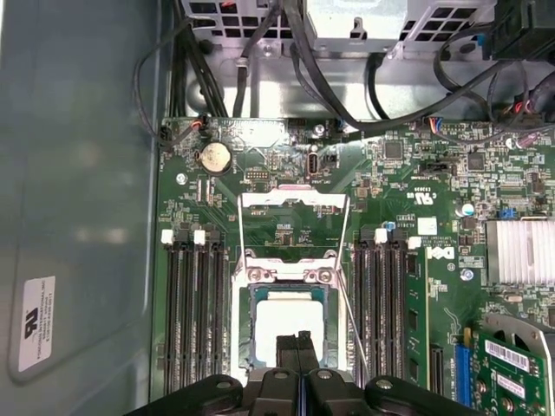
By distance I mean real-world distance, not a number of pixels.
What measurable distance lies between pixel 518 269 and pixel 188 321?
0.218 metres

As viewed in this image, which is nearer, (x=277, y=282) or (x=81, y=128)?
(x=81, y=128)

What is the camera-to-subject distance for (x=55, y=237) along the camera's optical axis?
130 mm

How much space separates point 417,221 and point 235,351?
150mm

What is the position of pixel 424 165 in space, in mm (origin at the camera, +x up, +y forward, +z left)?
(32, 238, -103)

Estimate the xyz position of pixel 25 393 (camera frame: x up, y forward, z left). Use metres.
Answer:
(-0.061, 0.115, 0.084)

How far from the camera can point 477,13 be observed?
22.0 cm

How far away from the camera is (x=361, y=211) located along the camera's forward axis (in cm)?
23.5

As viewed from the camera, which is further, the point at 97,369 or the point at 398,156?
the point at 398,156

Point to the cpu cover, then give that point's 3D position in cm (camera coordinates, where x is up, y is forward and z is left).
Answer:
(293,198), at (0.9, 23.2, -1.2)

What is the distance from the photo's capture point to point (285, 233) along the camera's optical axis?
0.765 ft

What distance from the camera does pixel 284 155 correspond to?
0.238 meters

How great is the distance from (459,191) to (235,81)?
0.181 m

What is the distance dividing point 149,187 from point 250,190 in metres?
0.067

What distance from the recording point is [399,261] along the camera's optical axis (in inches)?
8.93

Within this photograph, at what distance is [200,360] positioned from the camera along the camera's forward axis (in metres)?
0.223

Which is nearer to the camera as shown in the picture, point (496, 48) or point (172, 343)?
point (496, 48)

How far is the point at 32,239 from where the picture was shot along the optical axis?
4.62 inches
